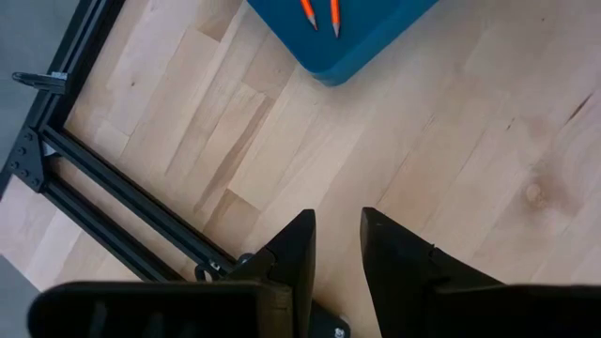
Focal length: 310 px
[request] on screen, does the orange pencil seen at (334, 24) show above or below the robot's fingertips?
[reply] Above
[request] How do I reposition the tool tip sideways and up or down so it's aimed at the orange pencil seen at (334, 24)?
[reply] Right 19 mm and up 88 mm
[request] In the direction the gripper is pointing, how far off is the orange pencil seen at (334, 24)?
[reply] 221 mm
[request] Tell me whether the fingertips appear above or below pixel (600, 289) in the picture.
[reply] Above
